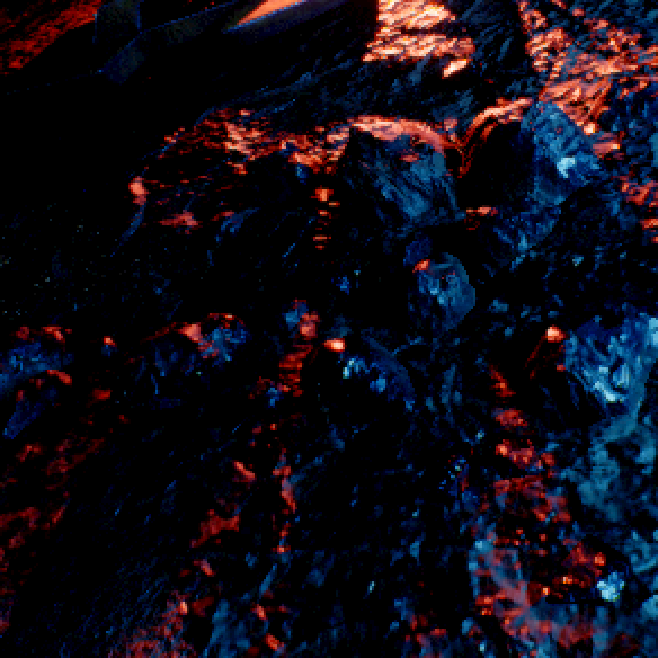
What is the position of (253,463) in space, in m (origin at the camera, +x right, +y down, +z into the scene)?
(-0.12, 0.22, 1.41)

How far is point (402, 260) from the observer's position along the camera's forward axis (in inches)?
63.2

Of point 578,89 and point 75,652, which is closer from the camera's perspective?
point 75,652

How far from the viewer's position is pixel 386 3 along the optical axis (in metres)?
2.47

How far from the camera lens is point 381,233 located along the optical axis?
170cm

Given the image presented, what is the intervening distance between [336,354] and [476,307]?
30 centimetres

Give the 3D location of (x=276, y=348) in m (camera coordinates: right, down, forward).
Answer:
(-0.10, 0.03, 1.62)

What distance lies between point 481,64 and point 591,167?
692 mm

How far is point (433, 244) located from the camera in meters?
1.60

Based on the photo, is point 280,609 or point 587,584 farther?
point 280,609

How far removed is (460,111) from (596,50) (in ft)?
1.35

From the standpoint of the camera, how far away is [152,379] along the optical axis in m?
1.56

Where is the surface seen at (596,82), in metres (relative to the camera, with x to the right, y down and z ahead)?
(0.69, -0.63, 1.69)

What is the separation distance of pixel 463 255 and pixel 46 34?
373 centimetres

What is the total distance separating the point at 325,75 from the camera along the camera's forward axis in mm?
2294

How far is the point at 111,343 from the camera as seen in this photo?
6.06 feet

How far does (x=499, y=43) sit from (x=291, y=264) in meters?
0.95

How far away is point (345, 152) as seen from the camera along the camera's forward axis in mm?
1785

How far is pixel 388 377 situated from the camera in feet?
4.40

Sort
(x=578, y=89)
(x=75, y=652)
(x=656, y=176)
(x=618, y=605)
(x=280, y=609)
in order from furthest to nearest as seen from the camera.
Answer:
(x=578, y=89), (x=656, y=176), (x=75, y=652), (x=280, y=609), (x=618, y=605)

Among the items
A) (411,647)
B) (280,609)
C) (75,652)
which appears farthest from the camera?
(75,652)

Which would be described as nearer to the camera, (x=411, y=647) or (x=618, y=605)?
(x=618, y=605)

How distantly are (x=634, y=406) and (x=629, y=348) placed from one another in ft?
0.30
